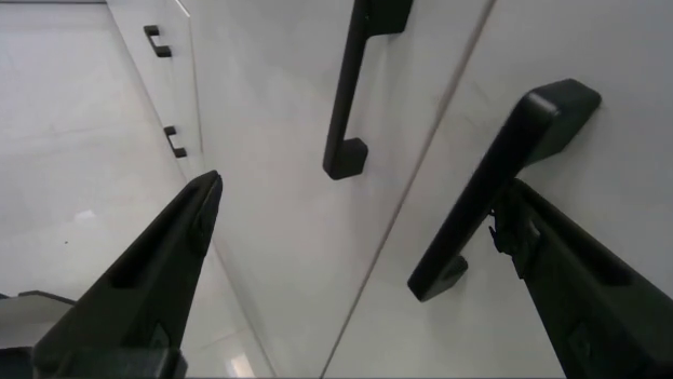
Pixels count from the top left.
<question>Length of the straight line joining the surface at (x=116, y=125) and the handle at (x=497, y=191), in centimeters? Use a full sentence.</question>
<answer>Measured in 3D, the distance from the surface at (x=116, y=125) to the handle at (x=497, y=191) is 119.4cm.</answer>
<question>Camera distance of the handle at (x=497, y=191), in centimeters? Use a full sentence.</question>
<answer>The camera sees the handle at (x=497, y=191) at a depth of 10.7cm.</answer>
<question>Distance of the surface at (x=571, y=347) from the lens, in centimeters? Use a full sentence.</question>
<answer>In camera coordinates, the surface at (x=571, y=347) has a depth of 7.8cm.</answer>
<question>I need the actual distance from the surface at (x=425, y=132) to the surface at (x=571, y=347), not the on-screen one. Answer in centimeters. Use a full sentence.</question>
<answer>The vector from the surface at (x=425, y=132) to the surface at (x=571, y=347) has a length of 9.5cm.</answer>
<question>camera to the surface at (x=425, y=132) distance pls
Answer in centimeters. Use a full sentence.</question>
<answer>The scene depth at the surface at (x=425, y=132) is 15.0cm.</answer>
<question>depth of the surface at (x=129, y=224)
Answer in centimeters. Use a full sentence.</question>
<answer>The camera sees the surface at (x=129, y=224) at a depth of 82.7cm.</answer>
